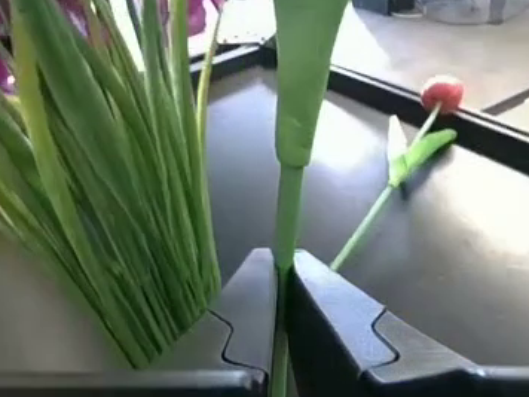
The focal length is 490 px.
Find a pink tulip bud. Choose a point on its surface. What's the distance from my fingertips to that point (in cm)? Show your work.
Where the fingertips would meet: pixel (290, 274), depth ≈ 10.9 cm
Pink tulip bud: pixel (442, 94), depth ≈ 43.7 cm
Forward = object depth - fingertip depth = 43.7 - 10.9 = 32.8 cm
Right of the fingertips ≈ 16.9 cm
Down from the fingertips ≈ -10.7 cm
Total distance = sqrt(forward^2 + right^2 + down^2) = sqrt(32.8^2 + 16.9^2 + (-10.7)^2) = 38.4 cm
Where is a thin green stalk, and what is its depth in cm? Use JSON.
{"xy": [388, 189], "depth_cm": 39.5}
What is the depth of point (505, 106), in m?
2.10
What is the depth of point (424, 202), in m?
0.38
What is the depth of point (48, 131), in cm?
11.2
